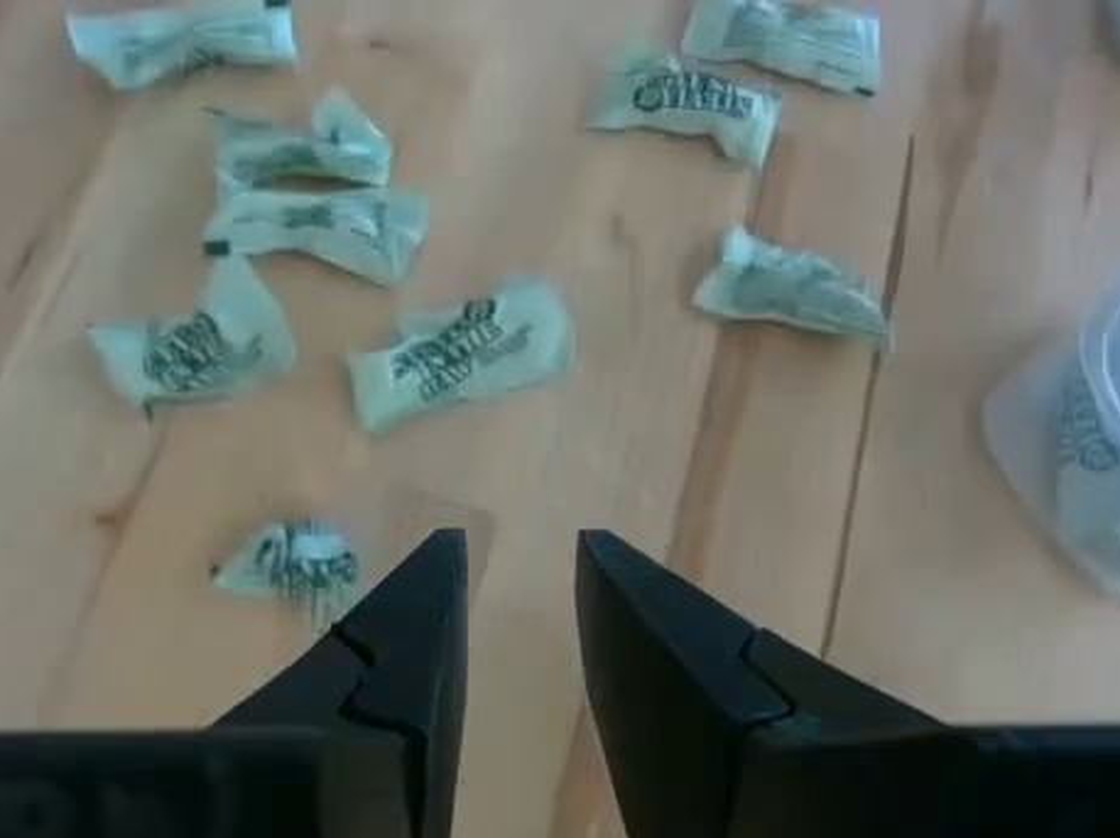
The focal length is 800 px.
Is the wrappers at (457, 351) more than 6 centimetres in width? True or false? False
